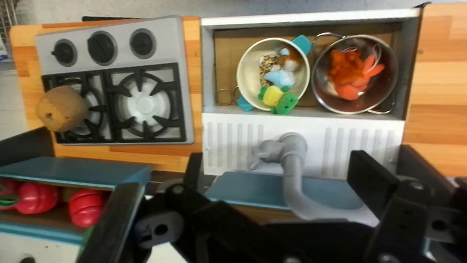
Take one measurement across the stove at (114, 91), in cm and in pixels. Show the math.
Real span ≈ 21.8 cm
Opposite edges: (108, 25), (120, 143)
Apparent span = sqrt((120 - 108)^2 + (143 - 25)^2) = 119 px
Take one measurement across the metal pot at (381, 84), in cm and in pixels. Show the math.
Real span ≈ 13.2 cm
Opposite edges: (312, 72), (397, 76)
Apparent span = sqrt((397 - 312)^2 + (76 - 72)^2) = 85 px
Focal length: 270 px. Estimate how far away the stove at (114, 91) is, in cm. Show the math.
Distance = focal length * real span / apparent span = 270 * 21.8 / 119 = 49.5 cm
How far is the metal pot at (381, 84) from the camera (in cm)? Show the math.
Distance = focal length * real span / apparent span = 270 * 13.2 / 85 = 41.9 cm
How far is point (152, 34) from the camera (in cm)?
45.4
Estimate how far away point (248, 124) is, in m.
0.47
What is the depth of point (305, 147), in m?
0.45
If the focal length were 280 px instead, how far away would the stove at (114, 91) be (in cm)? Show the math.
Distance = focal length * real span / apparent span = 280 * 21.8 / 119 = 51.3 cm
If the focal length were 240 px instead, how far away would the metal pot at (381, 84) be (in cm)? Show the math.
Distance = focal length * real span / apparent span = 240 * 13.2 / 85 = 37.3 cm
